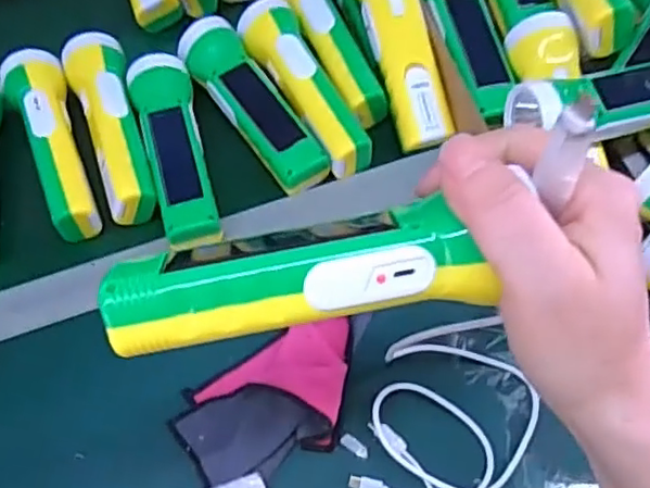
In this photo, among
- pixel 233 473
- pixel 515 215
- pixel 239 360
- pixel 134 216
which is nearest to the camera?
pixel 515 215

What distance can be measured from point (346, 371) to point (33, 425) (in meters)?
0.224

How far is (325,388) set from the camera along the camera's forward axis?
44.9cm

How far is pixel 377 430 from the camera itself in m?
0.446

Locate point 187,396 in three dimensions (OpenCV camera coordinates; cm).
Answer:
(-9.8, 10.9, 46.7)

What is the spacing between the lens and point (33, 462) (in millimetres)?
443

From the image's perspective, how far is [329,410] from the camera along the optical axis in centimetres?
44.2

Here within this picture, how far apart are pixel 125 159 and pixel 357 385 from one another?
0.814ft

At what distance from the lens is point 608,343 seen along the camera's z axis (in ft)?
0.800

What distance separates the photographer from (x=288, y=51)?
1.904 feet

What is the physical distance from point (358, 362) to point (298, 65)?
0.252 metres

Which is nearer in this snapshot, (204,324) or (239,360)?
(204,324)

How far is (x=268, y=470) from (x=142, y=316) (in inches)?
8.85

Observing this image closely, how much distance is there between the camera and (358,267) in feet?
0.831

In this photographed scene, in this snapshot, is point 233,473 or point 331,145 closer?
point 233,473

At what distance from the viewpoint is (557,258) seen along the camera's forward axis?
23.3 centimetres

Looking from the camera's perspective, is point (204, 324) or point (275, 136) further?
point (275, 136)

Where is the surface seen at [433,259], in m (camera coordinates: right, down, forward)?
(0.039, 0.007, 0.254)

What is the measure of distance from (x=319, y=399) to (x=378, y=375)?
0.159 feet

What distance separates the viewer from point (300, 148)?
21.61 inches

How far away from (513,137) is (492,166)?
37mm

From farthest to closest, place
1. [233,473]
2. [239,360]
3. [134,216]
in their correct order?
[134,216] > [239,360] > [233,473]

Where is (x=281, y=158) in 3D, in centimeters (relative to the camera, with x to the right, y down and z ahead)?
(-3.6, -6.5, 54.5)
